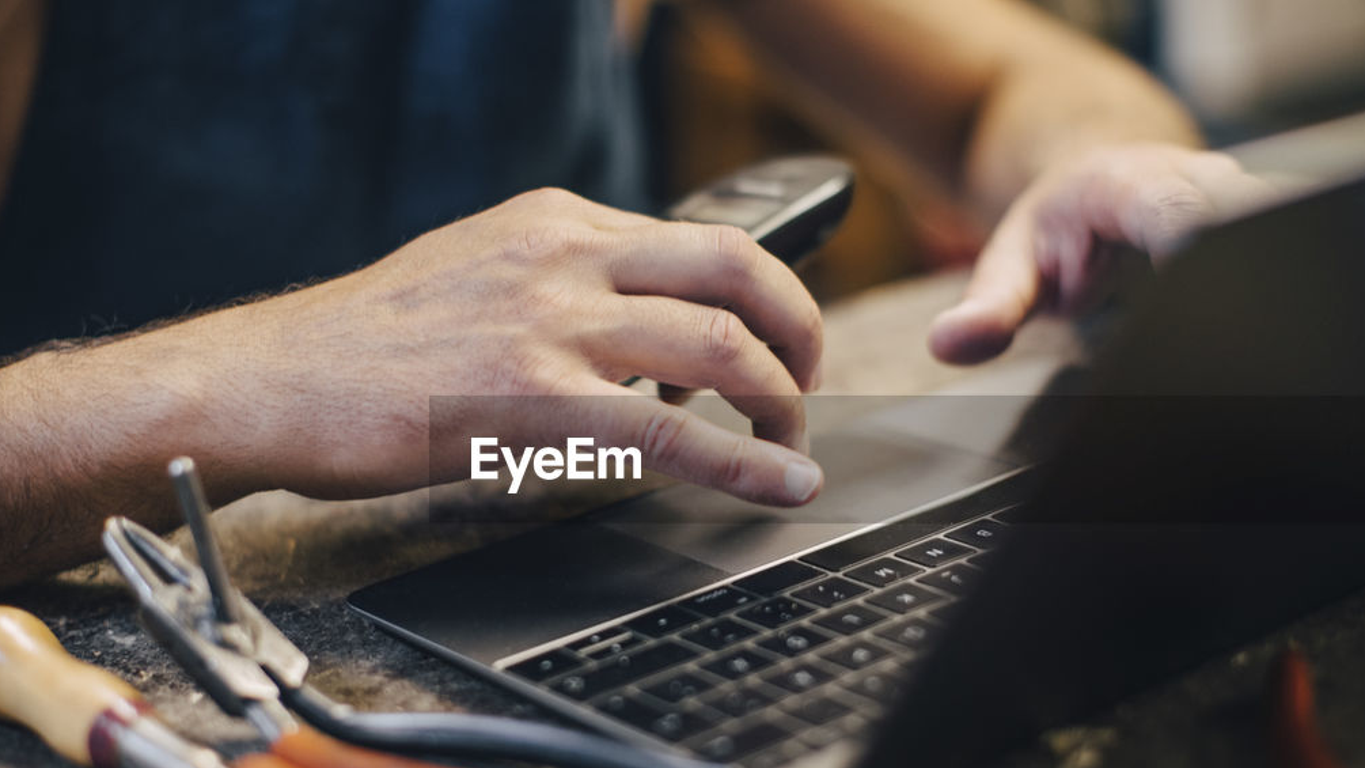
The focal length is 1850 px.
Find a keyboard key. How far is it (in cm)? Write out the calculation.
Position in the image: (622, 670)
Edges: (553, 691), (694, 649)
Size in the image = sqrt((694 - 553)^2 + (691 - 649)^2) = 147 px
Real size: about 4.4 cm
Depth = focal length * real size / size in the image = 1850 * 4.4 / 147 = 55.4 cm
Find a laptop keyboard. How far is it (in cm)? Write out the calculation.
Position in the image: (783, 642)
Edges: (508, 673), (1008, 528)
Size in the image = sqrt((1008 - 508)^2 + (673 - 528)^2) = 521 px
Real size: about 15.7 cm
Depth = focal length * real size / size in the image = 1850 * 15.7 / 521 = 55.7 cm
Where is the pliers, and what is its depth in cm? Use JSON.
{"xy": [287, 699], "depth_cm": 57.6}
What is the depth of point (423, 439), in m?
0.673
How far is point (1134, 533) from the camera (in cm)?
49.9
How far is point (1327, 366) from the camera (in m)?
0.509
